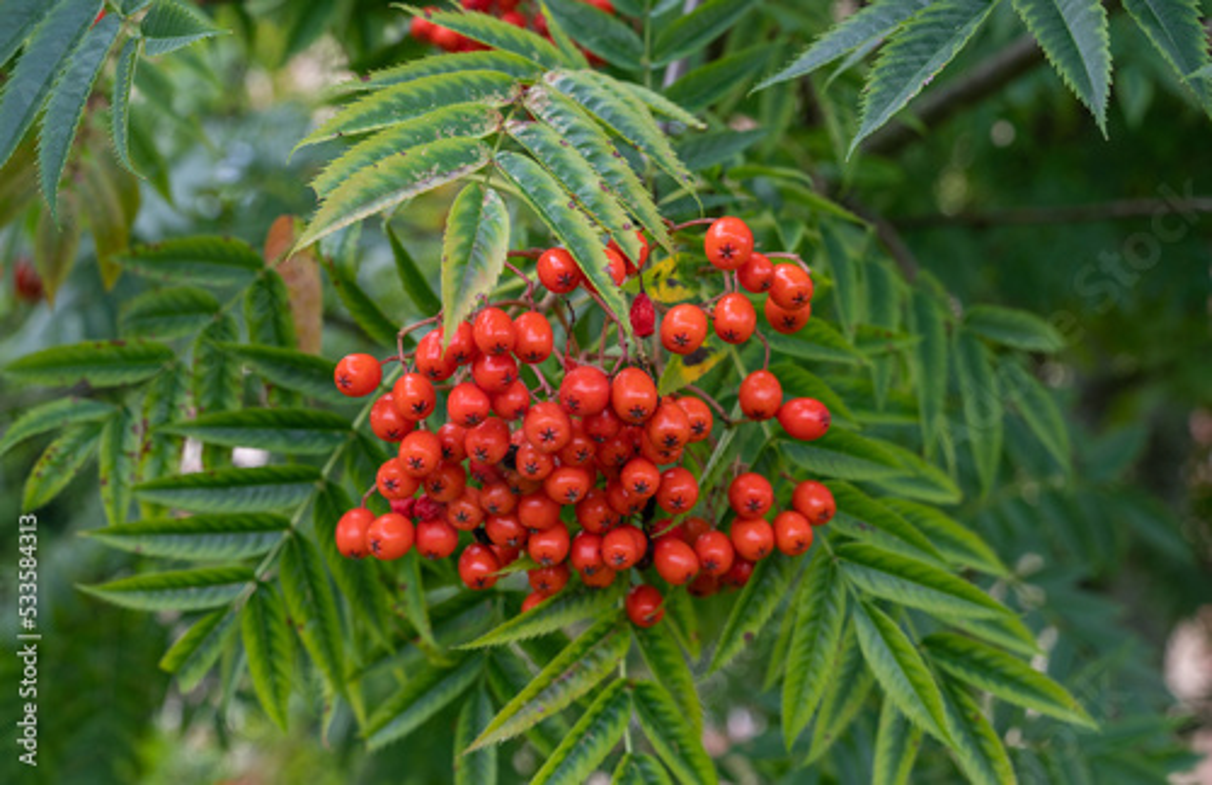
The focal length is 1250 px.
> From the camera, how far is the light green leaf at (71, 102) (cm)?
approx. 25.8 cm
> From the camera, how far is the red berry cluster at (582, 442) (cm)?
approx. 27.2 cm
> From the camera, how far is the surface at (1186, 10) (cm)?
approx. 24.7 cm
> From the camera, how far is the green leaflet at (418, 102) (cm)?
approx. 26.3 cm
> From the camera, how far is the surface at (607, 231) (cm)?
approx. 23.7 cm
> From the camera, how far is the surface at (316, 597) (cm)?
approx. 32.8 cm
